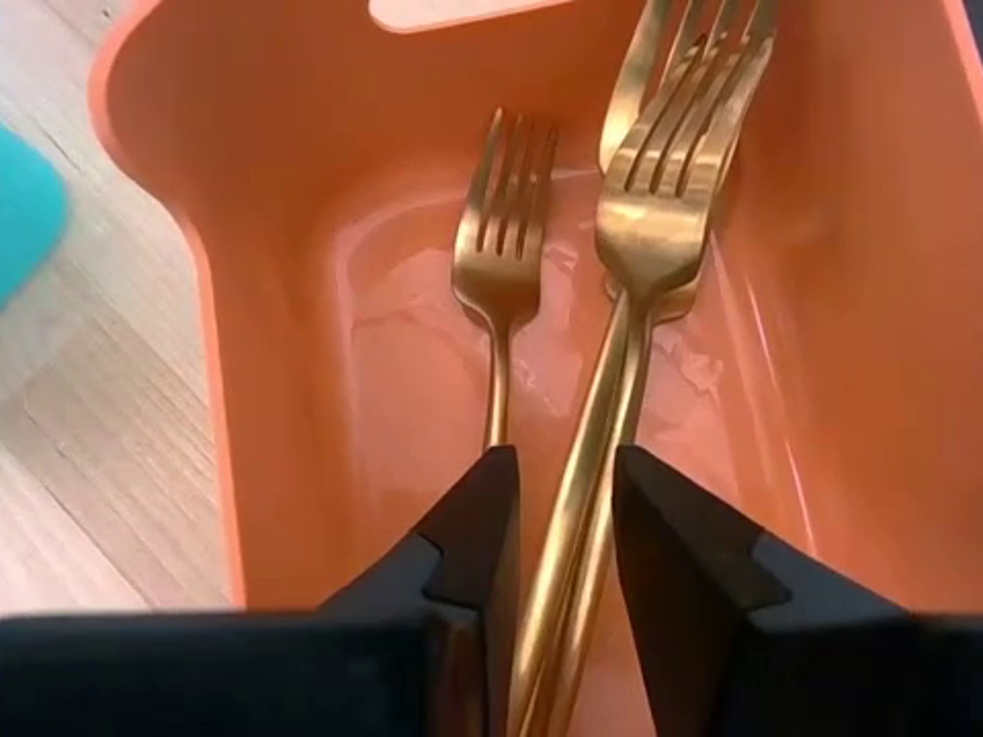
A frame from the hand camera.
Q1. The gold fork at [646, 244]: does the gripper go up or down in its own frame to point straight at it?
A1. It's up in the gripper's frame.

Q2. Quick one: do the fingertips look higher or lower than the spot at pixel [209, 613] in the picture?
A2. In the picture, the fingertips appear higher than the spot at pixel [209, 613].

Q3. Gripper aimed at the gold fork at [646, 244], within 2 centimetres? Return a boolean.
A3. false

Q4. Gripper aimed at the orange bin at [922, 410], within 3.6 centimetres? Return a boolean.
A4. false

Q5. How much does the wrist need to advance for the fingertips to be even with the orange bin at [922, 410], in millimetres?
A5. It's 17 millimetres.

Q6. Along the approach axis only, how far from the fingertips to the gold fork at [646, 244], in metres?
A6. 0.033 metres more.

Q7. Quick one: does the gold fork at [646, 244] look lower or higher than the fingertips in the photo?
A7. In the photo, the gold fork at [646, 244] appears higher than the fingertips.

